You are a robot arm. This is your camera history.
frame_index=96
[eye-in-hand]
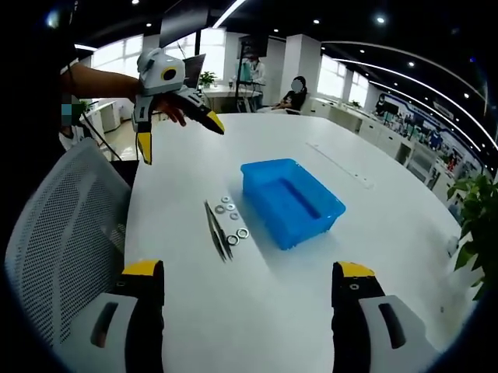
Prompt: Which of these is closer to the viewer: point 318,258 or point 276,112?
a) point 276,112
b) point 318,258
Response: b) point 318,258

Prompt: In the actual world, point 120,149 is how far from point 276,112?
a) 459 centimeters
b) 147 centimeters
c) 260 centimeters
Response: c) 260 centimeters

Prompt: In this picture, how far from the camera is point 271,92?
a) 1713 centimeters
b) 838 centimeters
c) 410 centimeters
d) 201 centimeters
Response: c) 410 centimeters

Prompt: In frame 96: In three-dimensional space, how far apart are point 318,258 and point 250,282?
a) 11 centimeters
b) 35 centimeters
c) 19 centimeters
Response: a) 11 centimeters

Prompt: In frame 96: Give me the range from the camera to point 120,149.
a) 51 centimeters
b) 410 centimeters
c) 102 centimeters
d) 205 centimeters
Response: d) 205 centimeters

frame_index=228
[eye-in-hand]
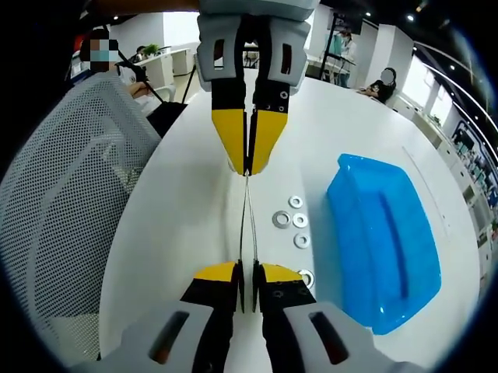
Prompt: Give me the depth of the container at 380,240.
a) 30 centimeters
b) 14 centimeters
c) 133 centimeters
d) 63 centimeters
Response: b) 14 centimeters

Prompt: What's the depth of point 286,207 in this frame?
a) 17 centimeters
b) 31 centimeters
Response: a) 17 centimeters

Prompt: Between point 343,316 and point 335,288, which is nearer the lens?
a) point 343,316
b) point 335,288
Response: a) point 343,316

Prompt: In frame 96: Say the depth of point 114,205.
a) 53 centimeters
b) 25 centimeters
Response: b) 25 centimeters

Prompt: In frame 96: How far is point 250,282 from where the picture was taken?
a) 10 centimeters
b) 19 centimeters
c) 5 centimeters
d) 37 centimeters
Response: b) 19 centimeters

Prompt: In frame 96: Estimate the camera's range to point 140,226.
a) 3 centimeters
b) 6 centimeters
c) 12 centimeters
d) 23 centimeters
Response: d) 23 centimeters

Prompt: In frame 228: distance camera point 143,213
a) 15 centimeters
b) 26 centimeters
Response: a) 15 centimeters

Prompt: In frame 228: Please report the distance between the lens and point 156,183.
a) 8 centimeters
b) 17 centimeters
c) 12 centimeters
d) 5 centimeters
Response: b) 17 centimeters

